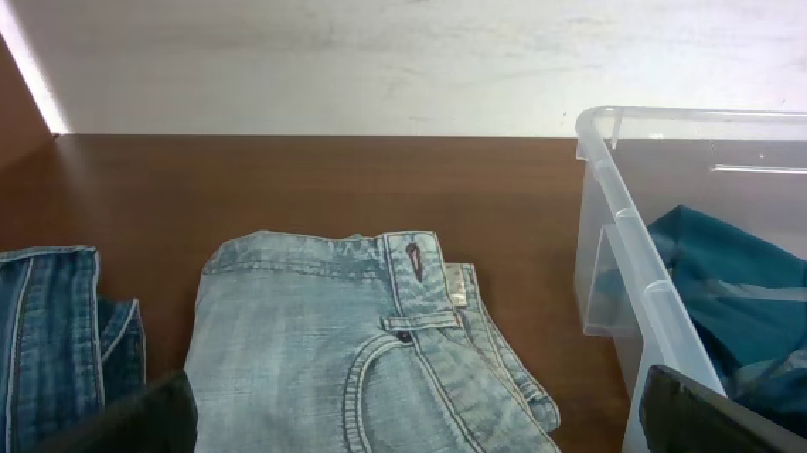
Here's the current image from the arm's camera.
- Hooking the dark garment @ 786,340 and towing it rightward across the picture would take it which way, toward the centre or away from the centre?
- away from the centre
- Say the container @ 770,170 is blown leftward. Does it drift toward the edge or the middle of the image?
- the middle
